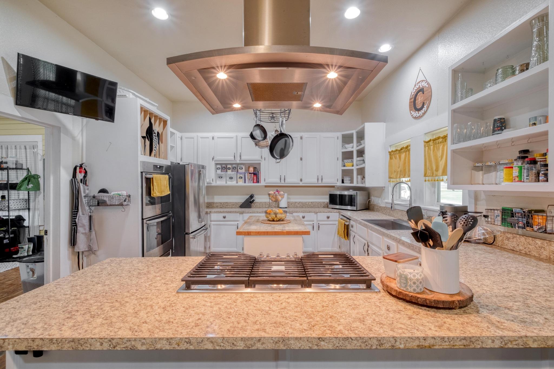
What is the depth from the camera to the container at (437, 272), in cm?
100.7
